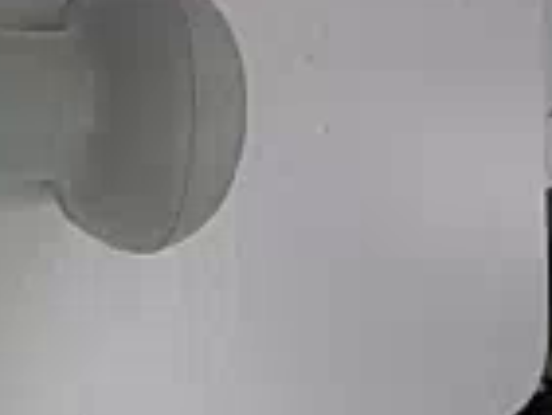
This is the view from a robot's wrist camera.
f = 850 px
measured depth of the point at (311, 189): 34.2 cm.
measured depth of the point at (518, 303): 50.3 cm.
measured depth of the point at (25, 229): 24.0 cm.
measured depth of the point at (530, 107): 49.2 cm.
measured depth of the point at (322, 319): 35.7 cm.
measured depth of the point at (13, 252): 23.7 cm.
